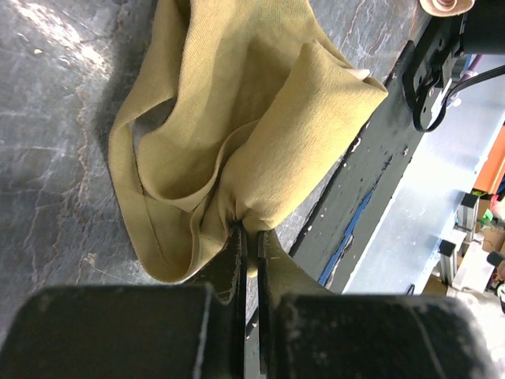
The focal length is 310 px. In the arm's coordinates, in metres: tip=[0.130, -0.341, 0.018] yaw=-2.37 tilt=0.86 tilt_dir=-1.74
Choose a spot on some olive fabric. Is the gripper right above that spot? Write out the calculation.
Olive fabric: at (271, 106)
Going straight down, the gripper lands at: (233, 218)
Gap right in the picture ≈ -0.005 m (as if seen from straight overhead; perspective puts the point's pixel right of the landing spot)
Gap up in the picture ≈ 0.061 m
Picture right, in the arm's axes = (cos(yaw), sin(yaw)) = (cos(-2.37), sin(-2.37)) = (-0.717, -0.697)
Picture up, in the arm's axes = (-sin(yaw), cos(yaw)) = (0.697, -0.717)
Move = gap right · picture right + gap up · picture up = -0.005 · (-0.717, -0.697) + 0.061 · (0.697, -0.717) = (0.046, -0.040) m
Target = tip + move = (0.130, -0.341) + (0.046, -0.040) = (0.176, -0.381) m
Distance to move = √(0.046² + (-0.040)²) = 0.061 m
Lined up (within 0.02 m)? 0.061 ≥ 0.02, so no
